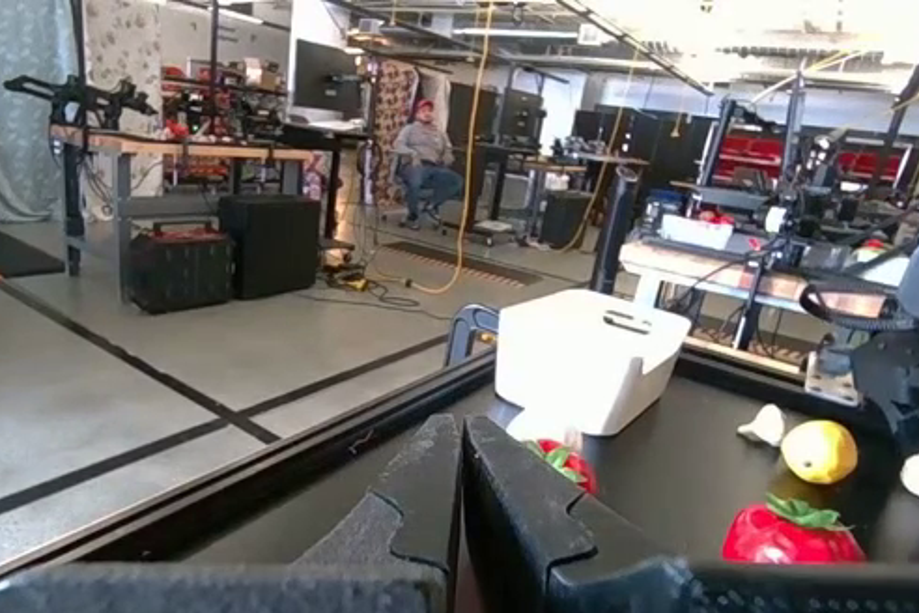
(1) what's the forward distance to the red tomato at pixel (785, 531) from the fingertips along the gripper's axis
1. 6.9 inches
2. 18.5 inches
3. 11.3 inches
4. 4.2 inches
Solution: 1
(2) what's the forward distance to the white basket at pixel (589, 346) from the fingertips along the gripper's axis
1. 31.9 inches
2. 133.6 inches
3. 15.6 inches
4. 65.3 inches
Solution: 3
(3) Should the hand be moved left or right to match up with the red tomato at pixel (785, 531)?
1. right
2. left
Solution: 1
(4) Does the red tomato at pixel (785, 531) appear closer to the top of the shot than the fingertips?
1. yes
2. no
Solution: 2
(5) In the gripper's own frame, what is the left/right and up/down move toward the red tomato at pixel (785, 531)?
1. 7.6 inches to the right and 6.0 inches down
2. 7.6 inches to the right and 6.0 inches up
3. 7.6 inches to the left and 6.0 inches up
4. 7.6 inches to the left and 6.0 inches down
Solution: 1
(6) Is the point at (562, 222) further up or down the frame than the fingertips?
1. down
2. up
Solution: 2
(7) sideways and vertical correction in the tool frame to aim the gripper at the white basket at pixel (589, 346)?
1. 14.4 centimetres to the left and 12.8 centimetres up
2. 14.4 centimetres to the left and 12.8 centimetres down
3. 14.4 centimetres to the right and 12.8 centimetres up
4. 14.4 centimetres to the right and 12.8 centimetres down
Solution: 4
